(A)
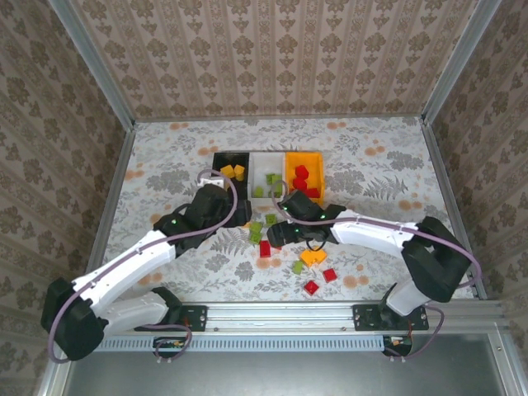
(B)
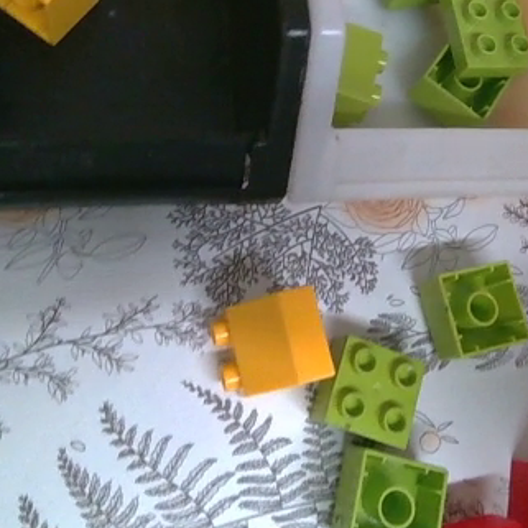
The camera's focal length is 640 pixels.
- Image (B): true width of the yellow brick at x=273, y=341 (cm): 3
